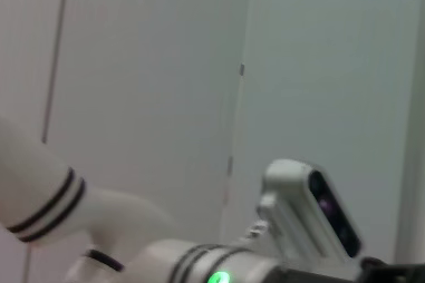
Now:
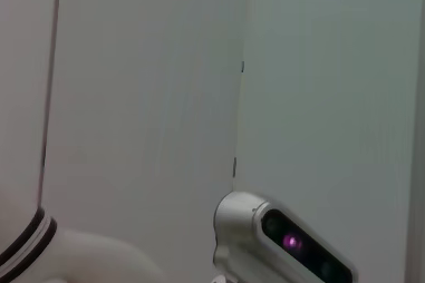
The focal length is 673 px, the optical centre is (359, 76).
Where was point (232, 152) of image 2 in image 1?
[230, 149]
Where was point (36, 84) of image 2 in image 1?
[40, 76]
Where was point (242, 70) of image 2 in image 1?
[243, 70]
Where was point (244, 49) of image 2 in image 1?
[246, 49]
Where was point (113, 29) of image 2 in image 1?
[118, 25]
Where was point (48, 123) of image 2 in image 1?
[51, 114]
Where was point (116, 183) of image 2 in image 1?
[115, 175]
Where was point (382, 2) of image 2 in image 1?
[381, 9]
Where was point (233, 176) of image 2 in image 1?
[230, 172]
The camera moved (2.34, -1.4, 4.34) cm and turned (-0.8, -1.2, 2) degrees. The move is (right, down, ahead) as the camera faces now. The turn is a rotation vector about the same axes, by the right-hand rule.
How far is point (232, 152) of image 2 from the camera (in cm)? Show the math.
In image 1: (230, 149)
Lens distortion: small
Without the rotation = (230, 149) rotated by (0.8, 1.2, -2) degrees = (247, 143)
Shift in x = 247 - 232 = 15 px
Pixels from centre = 247 - 359 = -112 px
Depth = (focal length * move right - pixels from centre * move ahead) / shift = (673 * 2.34 - (-112) * 4.34) / 15 = (1574.82 - (-486.08)) / 15 = 2060.9 / 15 = 137.4 cm
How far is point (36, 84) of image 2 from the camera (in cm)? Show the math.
In image 1: (40, 76)
Lens distortion: small
Without the rotation = (40, 76) rotated by (0.8, 1.2, -2) degrees = (57, 77)
Shift in x = 57 - 36 = 21 px
Pixels from centre = 57 - 359 = -302 px
Depth = (focal length * move right - pixels from centre * move ahead) / shift = (673 * 2.34 - (-302) * 4.34) / 21 = (1574.82 - (-1310.68)) / 21 = 2885.5 / 21 = 137.4 cm
